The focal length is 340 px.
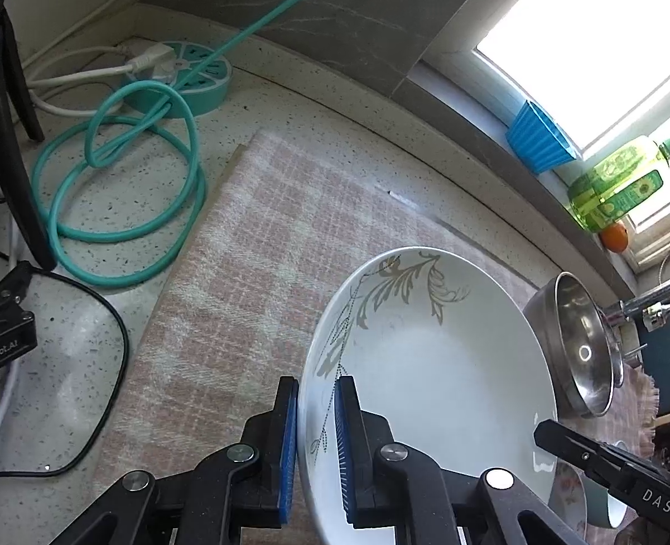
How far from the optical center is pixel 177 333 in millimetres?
167

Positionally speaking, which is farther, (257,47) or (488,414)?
(257,47)

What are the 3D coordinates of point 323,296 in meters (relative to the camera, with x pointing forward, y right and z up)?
(0.226, -0.007, -0.016)

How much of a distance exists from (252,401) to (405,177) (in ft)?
1.052

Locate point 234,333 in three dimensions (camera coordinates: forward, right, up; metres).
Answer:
(0.186, -0.057, -0.034)

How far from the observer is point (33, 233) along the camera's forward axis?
14.8 cm

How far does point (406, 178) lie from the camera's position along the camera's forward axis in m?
0.400

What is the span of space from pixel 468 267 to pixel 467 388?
0.232 ft

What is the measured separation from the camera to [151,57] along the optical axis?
0.216 metres

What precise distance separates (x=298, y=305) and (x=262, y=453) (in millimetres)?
140

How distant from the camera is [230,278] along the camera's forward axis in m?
0.198

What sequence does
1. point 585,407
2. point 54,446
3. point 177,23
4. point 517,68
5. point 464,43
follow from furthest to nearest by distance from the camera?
point 517,68 → point 464,43 → point 177,23 → point 585,407 → point 54,446

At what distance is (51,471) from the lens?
0.390 feet

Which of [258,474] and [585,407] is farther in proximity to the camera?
[585,407]

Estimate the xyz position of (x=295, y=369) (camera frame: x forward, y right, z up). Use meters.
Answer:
(0.193, -0.023, -0.057)

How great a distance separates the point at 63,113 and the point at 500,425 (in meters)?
0.374

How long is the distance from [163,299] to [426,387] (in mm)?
149

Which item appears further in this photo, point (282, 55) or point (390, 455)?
point (282, 55)

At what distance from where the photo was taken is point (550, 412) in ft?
0.576

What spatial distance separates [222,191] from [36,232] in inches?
5.05

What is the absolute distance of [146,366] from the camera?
15.1 cm

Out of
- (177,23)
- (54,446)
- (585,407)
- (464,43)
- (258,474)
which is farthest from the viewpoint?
(464,43)

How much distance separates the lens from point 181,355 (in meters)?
0.165
